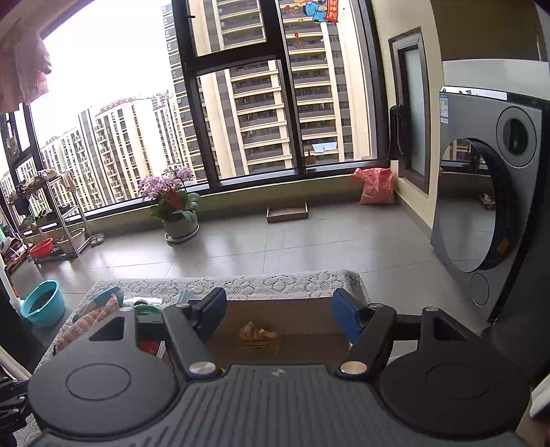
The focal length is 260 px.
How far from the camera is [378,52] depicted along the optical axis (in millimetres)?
1399

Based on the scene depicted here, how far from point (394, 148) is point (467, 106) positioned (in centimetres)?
89.5

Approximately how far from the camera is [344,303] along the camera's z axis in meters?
0.105

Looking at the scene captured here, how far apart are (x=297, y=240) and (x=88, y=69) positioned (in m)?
2.308

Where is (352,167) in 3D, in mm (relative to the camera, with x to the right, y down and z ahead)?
(560, -492, 1842)

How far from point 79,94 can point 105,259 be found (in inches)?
60.36

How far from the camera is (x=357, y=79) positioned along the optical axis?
62.71 inches

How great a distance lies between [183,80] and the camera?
5.161 ft

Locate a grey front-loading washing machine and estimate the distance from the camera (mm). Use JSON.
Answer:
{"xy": [488, 206], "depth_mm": 611}

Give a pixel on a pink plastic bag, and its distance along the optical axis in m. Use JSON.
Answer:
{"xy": [376, 186], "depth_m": 1.712}

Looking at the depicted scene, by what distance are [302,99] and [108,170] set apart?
180.0 centimetres

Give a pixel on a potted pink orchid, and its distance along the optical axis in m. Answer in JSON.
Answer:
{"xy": [174, 199], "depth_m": 1.671}

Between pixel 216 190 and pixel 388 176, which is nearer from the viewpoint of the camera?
pixel 388 176

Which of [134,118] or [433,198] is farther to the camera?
[134,118]

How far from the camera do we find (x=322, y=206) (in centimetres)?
187.9

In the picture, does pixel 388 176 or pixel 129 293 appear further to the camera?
pixel 388 176

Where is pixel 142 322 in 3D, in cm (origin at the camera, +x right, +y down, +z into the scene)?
(-4.7, 3.1, 7.6)

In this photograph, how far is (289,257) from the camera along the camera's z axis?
141.0 centimetres

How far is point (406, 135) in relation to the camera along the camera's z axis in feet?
4.638

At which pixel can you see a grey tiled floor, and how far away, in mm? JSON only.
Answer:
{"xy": [309, 248], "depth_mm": 1459}

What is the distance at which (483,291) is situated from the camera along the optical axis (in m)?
0.751
